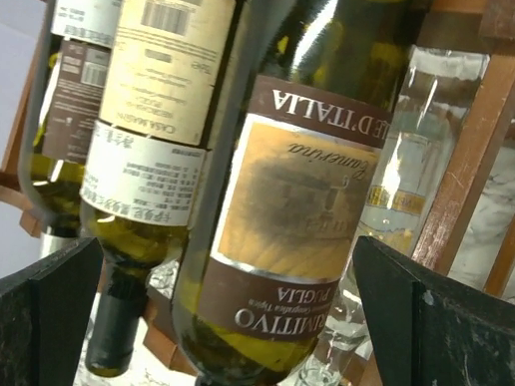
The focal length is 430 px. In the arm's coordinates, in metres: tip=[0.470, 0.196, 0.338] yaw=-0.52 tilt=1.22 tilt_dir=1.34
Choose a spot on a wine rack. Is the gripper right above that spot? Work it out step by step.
Wine rack: pixel (495, 14)
Going straight down, the gripper lands at: (262, 251)
Gap right in the picture ≈ 0.085 m
Gap up in the picture ≈ 0.079 m
Picture right, in the arm's axes = (cos(yaw), sin(yaw)) = (cos(-0.52), sin(-0.52)) = (0.868, -0.497)
Picture up, in the arm's axes = (-sin(yaw), cos(yaw)) = (0.497, 0.868)
Move = gap right × picture right + gap up × picture up = 0.085 × (0.868, -0.497) + 0.079 × (0.497, 0.868) = (0.113, 0.026) m
New position = tip + move = (0.470, 0.196) + (0.113, 0.026) = (0.583, 0.222) m
Length of the move = √(0.113² + 0.026²) = 0.116 m
Lined up (within 0.02 m)? 0.116 ≥ 0.02, so no
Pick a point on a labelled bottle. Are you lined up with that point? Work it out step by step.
Labelled bottle: pixel (84, 1)
Going straight down, the gripper lands at: (262, 251)
Gap right in the picture ≈ -0.123 m
Gap up in the picture ≈ 0.165 m
Picture right, in the arm's axes = (cos(yaw), sin(yaw)) = (cos(-0.52), sin(-0.52)) = (0.868, -0.497)
Picture up, in the arm's axes = (-sin(yaw), cos(yaw)) = (0.497, 0.868)
Move = gap right × picture right + gap up × picture up = -0.123 × (0.868, -0.497) + 0.165 × (0.497, 0.868) = (-0.025, 0.204) m
New position = tip + move = (0.470, 0.196) + (-0.025, 0.204) = (0.445, 0.400) m
Length of the move = √((-0.025)² + 0.204²) = 0.206 m
Lined up (within 0.02 m)? 0.206 ≥ 0.02, so no
